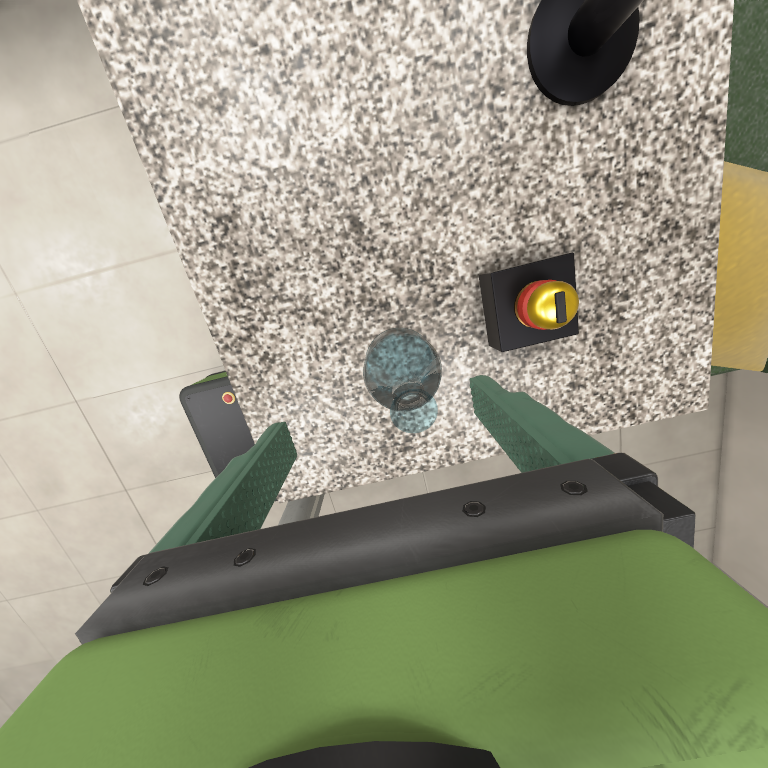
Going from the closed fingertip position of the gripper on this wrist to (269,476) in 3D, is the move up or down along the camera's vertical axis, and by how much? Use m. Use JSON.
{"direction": "down", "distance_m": 0.024}

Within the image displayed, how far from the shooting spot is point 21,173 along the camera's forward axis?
1179 mm

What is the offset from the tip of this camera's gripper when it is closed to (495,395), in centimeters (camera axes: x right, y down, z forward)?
(5.5, -1.5, -3.9)

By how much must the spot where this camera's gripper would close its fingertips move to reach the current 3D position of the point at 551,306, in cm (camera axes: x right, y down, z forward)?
(18.2, -10.4, 14.5)

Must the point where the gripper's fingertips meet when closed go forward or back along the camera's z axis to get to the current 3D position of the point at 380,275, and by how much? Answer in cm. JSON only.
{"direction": "forward", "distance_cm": 23.0}

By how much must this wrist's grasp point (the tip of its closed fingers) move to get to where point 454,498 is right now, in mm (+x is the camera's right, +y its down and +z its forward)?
(18, 5, -116)

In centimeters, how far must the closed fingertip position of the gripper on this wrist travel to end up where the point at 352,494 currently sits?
153.4

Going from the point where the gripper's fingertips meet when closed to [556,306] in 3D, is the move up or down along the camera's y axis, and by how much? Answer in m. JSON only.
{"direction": "up", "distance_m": 0.103}

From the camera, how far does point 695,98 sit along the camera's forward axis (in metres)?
0.363

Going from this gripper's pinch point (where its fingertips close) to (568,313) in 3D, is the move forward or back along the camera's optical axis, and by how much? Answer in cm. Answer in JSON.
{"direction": "forward", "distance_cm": 14.8}

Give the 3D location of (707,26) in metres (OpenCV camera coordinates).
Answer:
(0.363, -0.401, 0.345)

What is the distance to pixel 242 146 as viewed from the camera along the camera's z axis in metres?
0.370

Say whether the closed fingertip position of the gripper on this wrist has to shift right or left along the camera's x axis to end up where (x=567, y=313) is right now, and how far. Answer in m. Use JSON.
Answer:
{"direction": "right", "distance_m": 0.200}

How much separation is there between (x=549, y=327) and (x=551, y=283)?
47 mm

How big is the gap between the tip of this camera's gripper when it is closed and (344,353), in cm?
27.2

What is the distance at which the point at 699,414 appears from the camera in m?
1.504

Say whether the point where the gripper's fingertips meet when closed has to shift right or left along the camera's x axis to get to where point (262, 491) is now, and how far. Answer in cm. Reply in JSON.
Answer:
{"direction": "left", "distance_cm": 5.3}

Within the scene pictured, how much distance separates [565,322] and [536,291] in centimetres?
4.7

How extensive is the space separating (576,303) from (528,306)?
1.86 inches

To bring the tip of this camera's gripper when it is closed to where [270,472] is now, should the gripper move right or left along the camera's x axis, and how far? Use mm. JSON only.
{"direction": "left", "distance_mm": 54}
